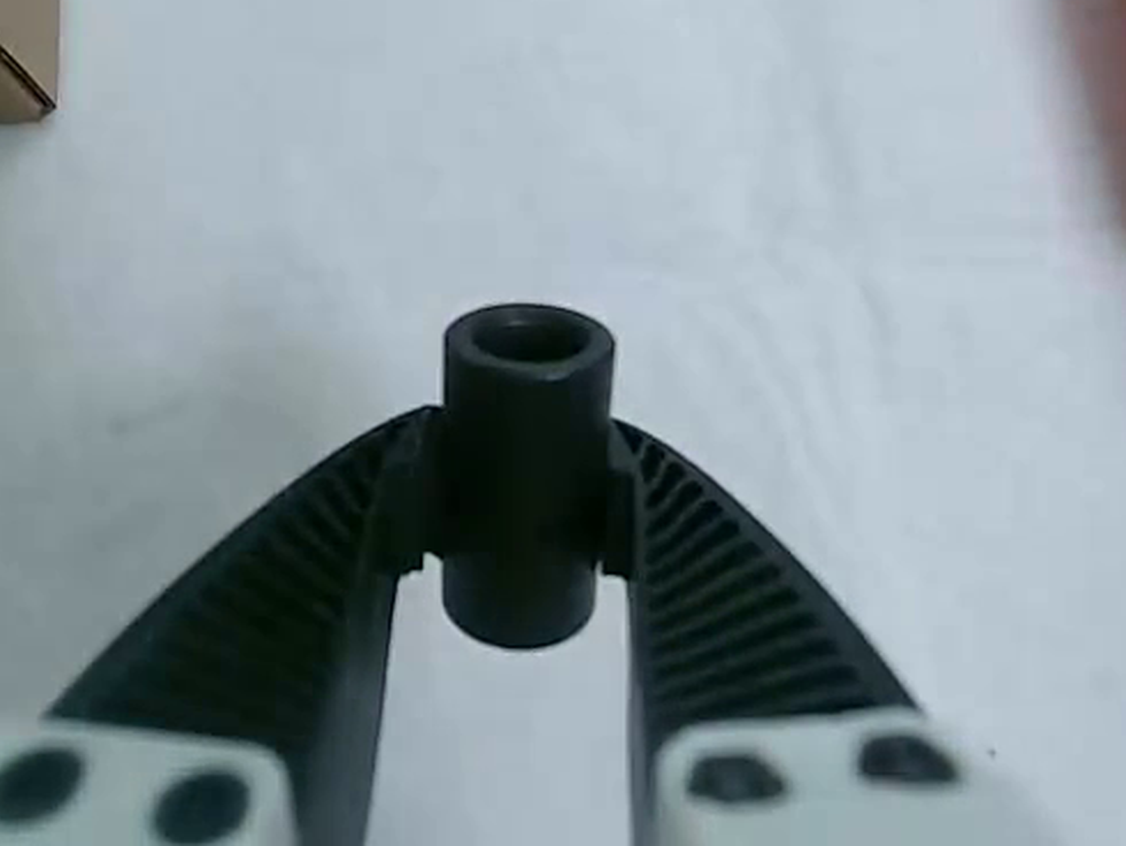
Input: how long is the short black tube-shaped sleeve
Output: 1.7 in.
Input: How far away does the short black tube-shaped sleeve sit from the point where this was shot?
Output: 4.7 in.
Input: how wide is the short black tube-shaped sleeve, more than 1.7 in?
Output: No.
